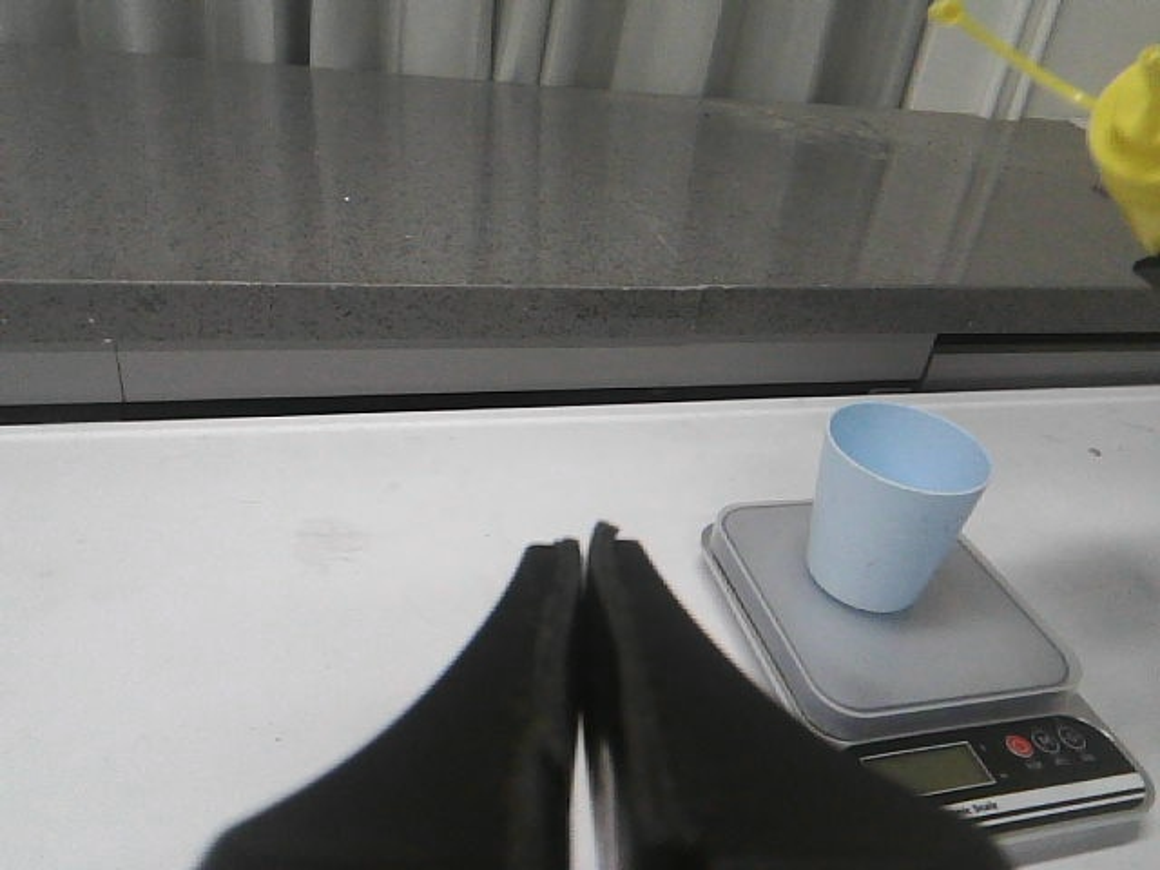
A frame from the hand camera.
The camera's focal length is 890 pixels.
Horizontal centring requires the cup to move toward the left.
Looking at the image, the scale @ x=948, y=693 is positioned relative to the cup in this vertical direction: down.
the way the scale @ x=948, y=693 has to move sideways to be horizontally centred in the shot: left.
